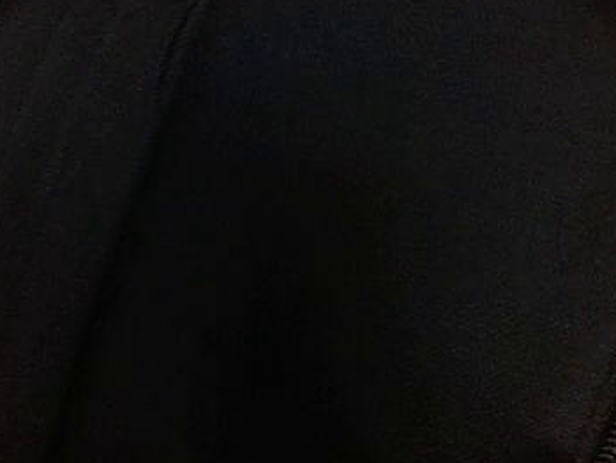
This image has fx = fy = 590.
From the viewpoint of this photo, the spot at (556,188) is 11 centimetres away.
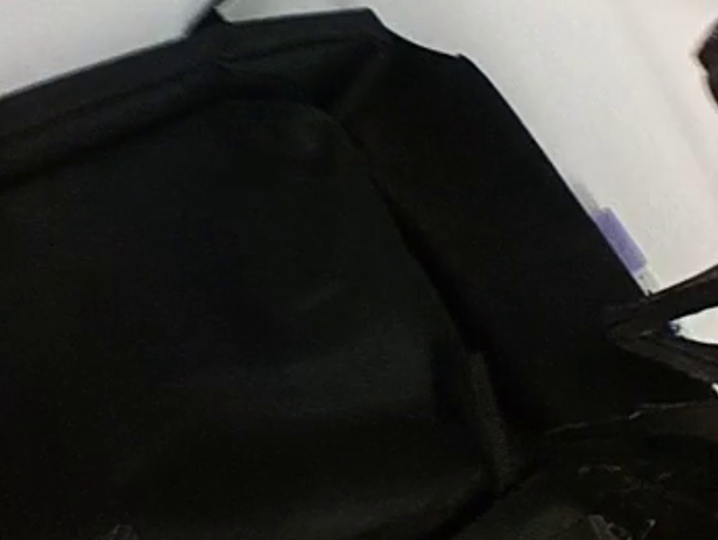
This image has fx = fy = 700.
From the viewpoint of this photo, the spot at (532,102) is 30 centimetres away.
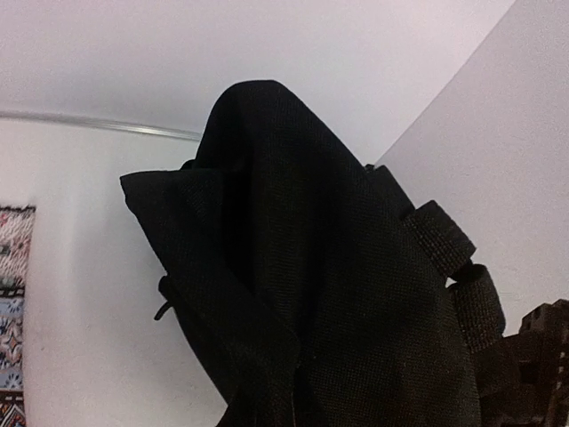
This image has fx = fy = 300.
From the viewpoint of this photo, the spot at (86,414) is 22 centimetres away.
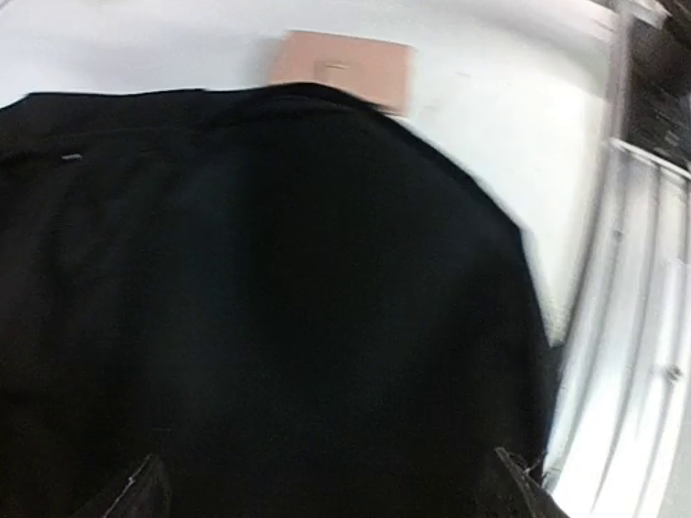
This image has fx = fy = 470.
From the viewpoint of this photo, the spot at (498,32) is 38 centimetres away.
